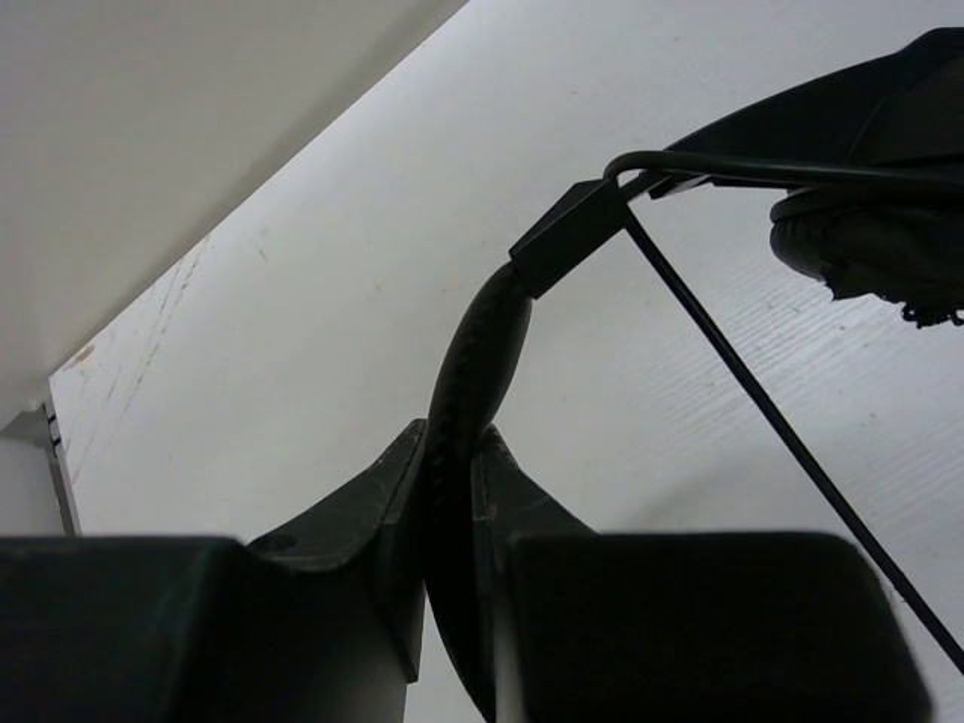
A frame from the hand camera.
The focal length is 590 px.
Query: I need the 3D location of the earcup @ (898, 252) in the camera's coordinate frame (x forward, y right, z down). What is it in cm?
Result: (10.6, 7.5, -2.2)
